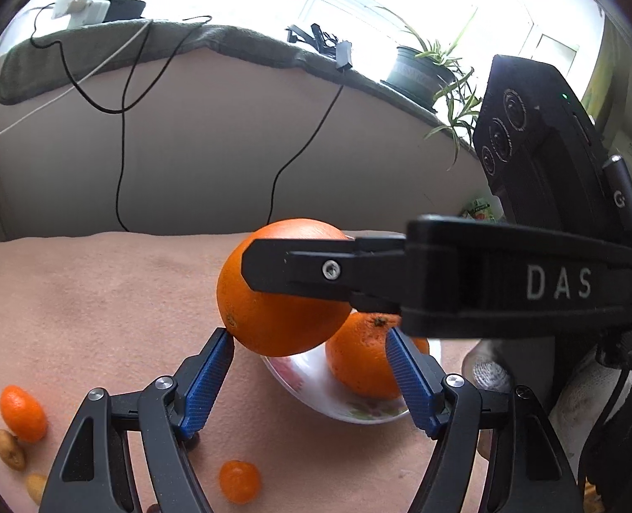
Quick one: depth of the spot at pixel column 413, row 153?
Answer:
The distance between the lens and the spot at pixel column 413, row 153 is 0.475 meters.
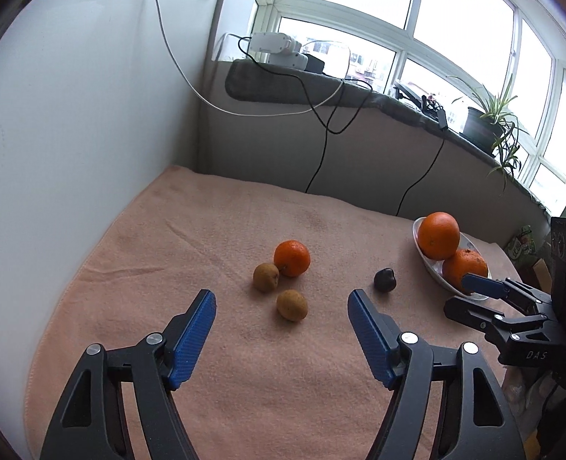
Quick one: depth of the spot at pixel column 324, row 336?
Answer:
The distance between the lens and the spot at pixel column 324, row 336 is 0.188 meters.
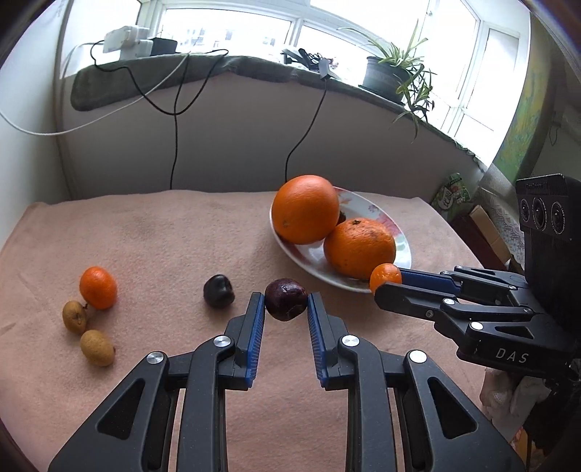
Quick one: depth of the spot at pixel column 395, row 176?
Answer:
The distance between the lens and the spot at pixel column 395, row 176 is 0.607 meters.
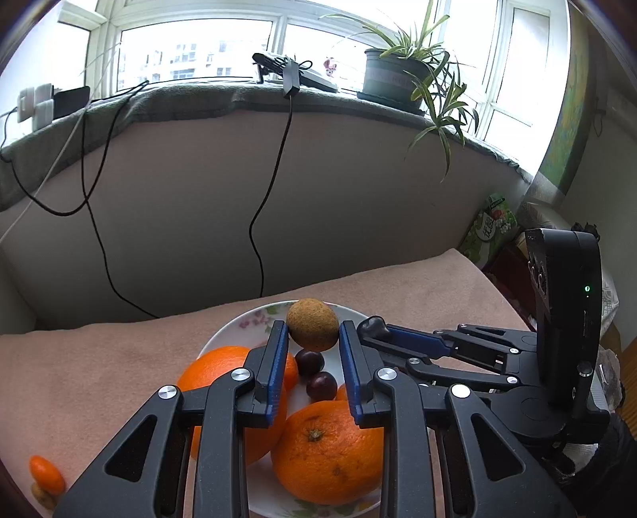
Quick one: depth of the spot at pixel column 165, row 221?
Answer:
The distance between the lens and the spot at pixel column 165, row 221 is 0.278 meters.
